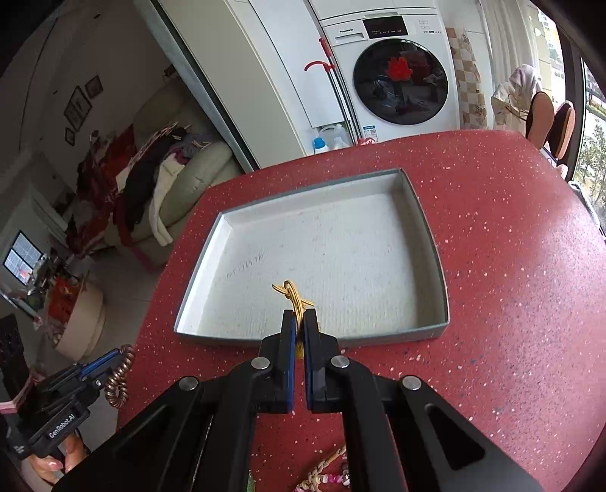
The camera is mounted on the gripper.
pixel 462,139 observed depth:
30.7 cm.
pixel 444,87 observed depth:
74.7 cm.
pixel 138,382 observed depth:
26.7 cm.
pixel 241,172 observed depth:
121.8 cm.
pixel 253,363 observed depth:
7.3 cm.
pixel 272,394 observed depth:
6.3 cm.
